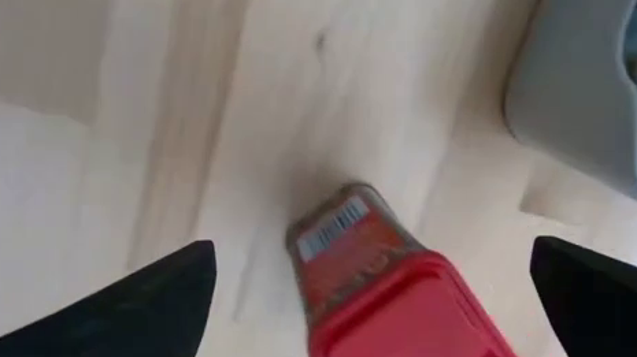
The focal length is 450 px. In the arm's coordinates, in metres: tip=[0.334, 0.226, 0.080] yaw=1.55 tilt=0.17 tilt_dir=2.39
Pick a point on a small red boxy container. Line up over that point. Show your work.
Small red boxy container: pixel (399, 319)
Where the gripper would land: (331, 188)
Gap right in the picture ≈ 0.009 m
Gap up in the picture ≈ -0.018 m
Picture right, in the arm's axes = (cos(yaw), sin(yaw)) = (cos(1.55), sin(1.55)) = (0.021, 1.000)
Picture up, in the arm's axes = (-sin(yaw), cos(yaw)) = (-1.000, 0.021)
Move = gap right × picture right + gap up × picture up = 0.009 × (0.021, 1.000) + (-0.018) × (-1.000, 0.021) = (0.018, 0.009) m
New position = tip + move = (0.334, 0.226) + (0.018, 0.009) = (0.352, 0.235) m
Distance to move = √(0.018² + 0.009²) = 0.02012 m
Lined up to begin with (within 0.02 m)? 0.02012 ≥ 0.02, so no
